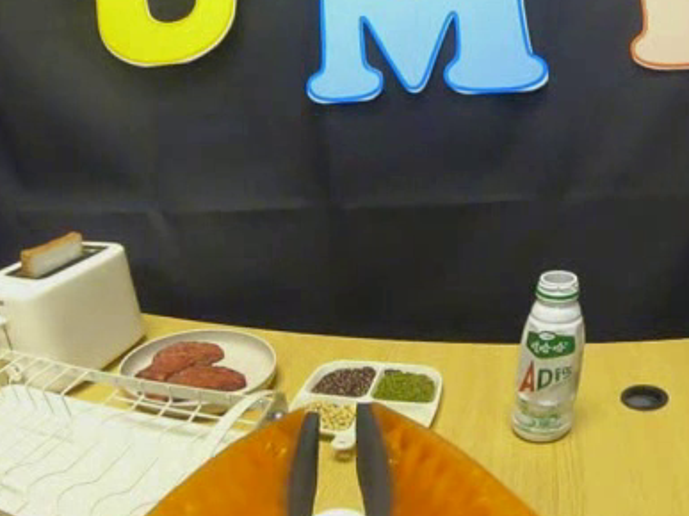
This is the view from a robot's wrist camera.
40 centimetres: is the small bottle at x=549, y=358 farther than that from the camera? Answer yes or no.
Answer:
yes
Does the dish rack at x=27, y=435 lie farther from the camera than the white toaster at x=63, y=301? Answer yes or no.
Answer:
no
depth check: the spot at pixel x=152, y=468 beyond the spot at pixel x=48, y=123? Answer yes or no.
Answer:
no
